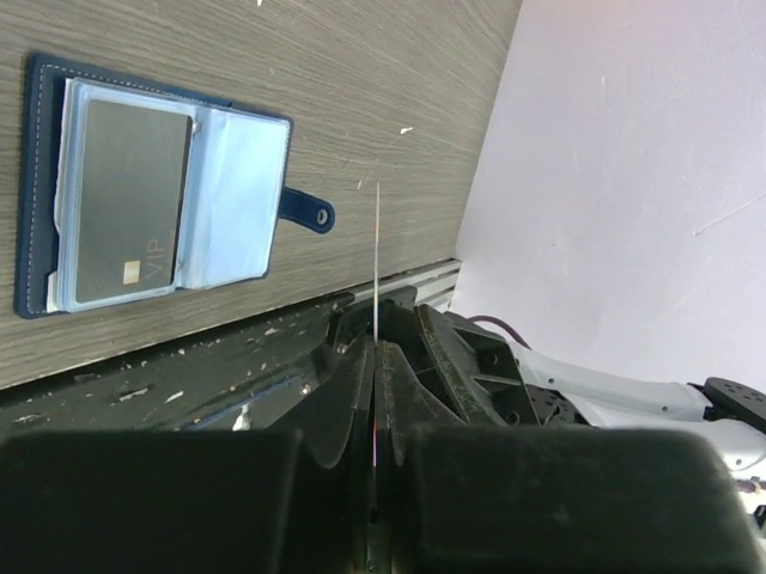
Sanity check: how long is the dark grey card really?
Answer:
It measures roughly 8.4cm.
